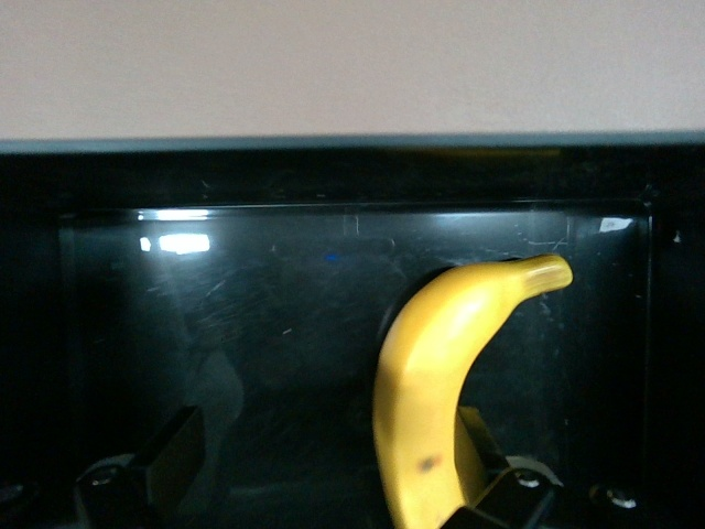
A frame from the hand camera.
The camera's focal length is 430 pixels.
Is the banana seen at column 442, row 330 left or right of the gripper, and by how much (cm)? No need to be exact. Right by 5 cm.
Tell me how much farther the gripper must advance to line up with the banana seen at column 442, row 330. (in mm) Around 20 mm.
